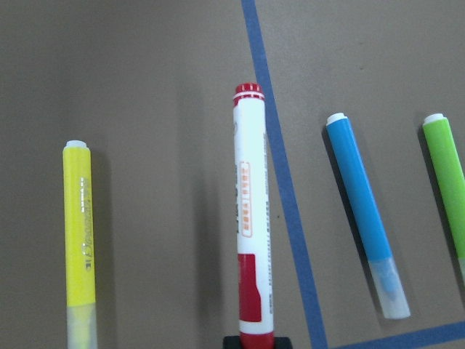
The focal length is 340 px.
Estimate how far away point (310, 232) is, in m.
0.217
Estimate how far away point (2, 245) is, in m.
0.201
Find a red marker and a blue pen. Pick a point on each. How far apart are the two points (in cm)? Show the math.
Red marker: at (254, 243), depth ≈ 13.7 cm
Blue pen: at (381, 263), depth ≈ 20.4 cm
Offset in the image plane ≈ 8.5 cm
Depth offset = 20.4 - 13.7 = 6.7 cm
Straight-line distance = √(offset in the image plane² + depth offset²) = √(8.5² + 6.7²) = 10.8 cm
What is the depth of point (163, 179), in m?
0.217
